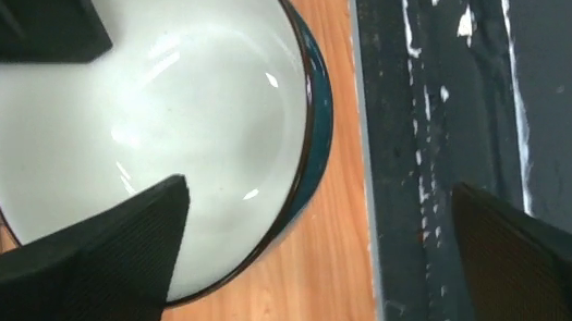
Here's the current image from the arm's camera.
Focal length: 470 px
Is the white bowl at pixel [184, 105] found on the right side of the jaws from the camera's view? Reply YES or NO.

NO

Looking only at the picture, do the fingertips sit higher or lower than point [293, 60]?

lower

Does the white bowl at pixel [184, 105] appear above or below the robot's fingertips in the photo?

above

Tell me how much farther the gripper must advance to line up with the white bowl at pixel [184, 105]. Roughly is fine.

around 4 cm

